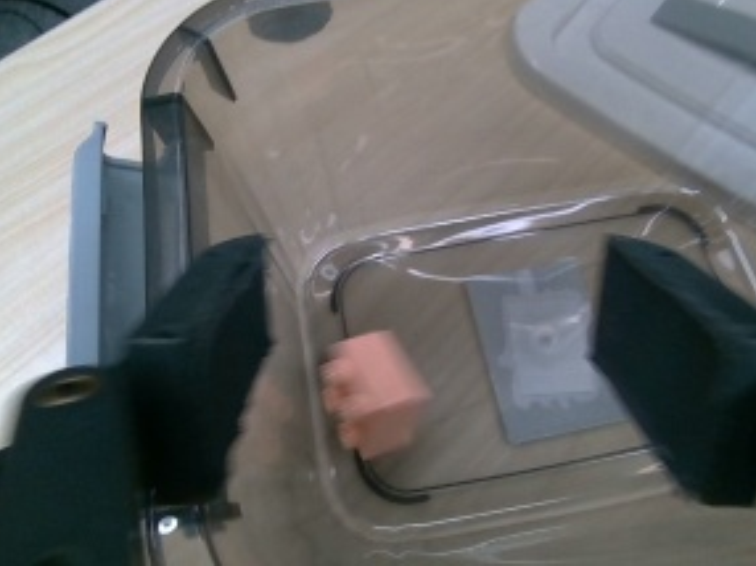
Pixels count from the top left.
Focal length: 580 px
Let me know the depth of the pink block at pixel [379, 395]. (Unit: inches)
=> 7.9 inches
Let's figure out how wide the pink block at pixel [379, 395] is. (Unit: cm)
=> 3.4 centimeters
